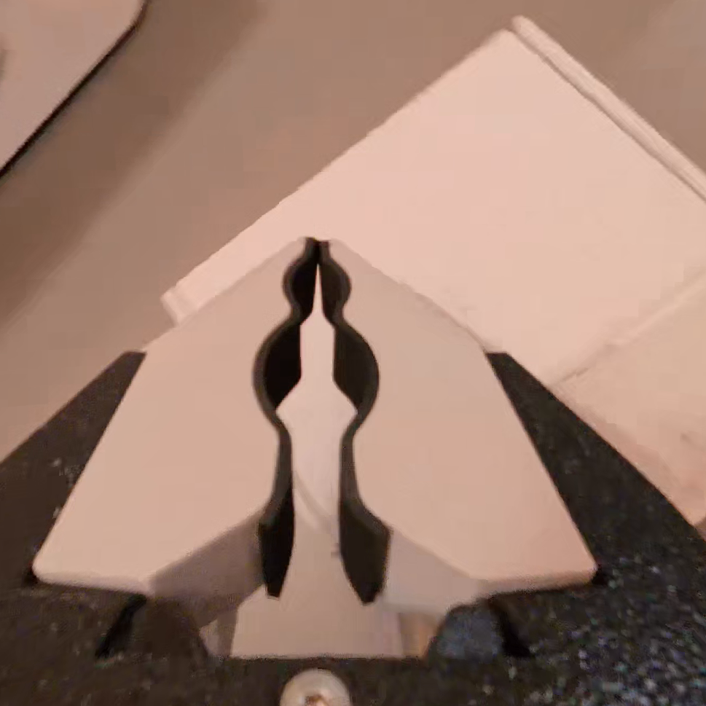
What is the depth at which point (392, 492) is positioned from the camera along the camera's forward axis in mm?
76

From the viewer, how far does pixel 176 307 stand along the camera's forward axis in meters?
0.199

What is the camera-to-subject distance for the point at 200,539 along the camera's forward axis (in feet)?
0.225

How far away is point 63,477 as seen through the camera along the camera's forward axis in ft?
0.245

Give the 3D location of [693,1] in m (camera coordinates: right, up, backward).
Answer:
(0.141, 0.148, -0.241)

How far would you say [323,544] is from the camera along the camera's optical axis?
0.229 m

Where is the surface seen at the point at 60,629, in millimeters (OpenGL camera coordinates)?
(-30, -28, -60)

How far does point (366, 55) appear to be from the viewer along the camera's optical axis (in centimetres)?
26.6

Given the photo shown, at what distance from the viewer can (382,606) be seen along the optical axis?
0.725ft

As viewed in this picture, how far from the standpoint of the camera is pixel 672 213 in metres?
0.174

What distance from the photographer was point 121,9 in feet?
0.969
